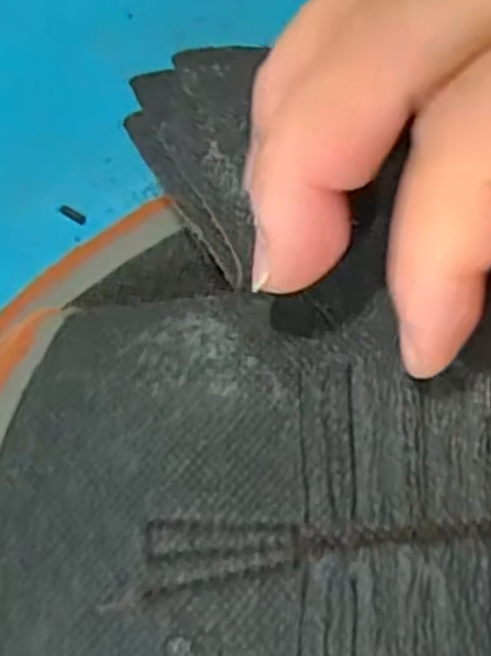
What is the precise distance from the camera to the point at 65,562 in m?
0.147

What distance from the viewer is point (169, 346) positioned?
15.9 centimetres

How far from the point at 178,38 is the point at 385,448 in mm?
139

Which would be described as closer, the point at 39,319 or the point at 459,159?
the point at 459,159

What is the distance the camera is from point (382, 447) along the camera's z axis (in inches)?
5.81

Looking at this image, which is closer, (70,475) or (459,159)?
(459,159)

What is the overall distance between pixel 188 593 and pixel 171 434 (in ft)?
0.082

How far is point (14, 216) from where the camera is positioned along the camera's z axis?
0.222m

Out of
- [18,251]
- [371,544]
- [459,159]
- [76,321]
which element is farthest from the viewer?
[18,251]

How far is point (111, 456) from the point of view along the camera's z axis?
15.2 cm

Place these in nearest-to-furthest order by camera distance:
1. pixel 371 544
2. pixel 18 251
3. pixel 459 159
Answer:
1. pixel 459 159
2. pixel 371 544
3. pixel 18 251

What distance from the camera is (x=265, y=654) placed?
136 mm

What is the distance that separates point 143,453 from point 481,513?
5.6cm

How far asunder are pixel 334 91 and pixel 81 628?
0.090 meters

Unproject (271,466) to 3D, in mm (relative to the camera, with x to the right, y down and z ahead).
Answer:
(4, 22, 147)

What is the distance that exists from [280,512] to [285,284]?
0.036 meters

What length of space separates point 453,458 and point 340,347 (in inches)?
1.05

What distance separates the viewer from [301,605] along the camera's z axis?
138mm

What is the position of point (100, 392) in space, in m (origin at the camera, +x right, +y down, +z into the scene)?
(-0.025, 0.011, 0.157)

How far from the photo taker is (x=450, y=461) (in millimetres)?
145

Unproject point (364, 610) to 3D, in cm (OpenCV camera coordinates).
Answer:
(1.8, 4.2, 13.8)

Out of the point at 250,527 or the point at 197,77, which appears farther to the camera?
the point at 197,77

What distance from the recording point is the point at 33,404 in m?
0.158
